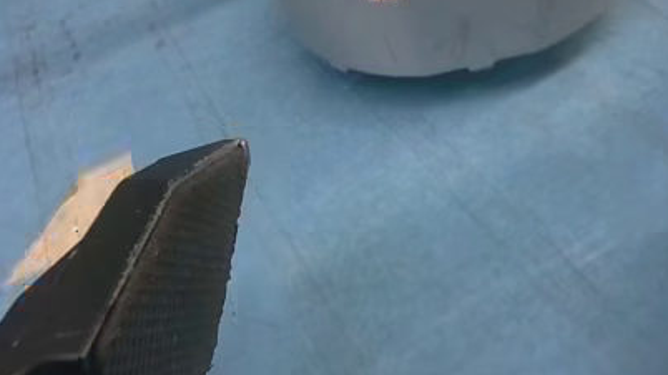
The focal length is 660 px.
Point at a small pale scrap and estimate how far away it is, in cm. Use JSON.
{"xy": [95, 183], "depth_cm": 15.3}
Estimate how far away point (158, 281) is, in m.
0.071
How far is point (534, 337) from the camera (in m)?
0.109
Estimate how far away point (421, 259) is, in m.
0.124
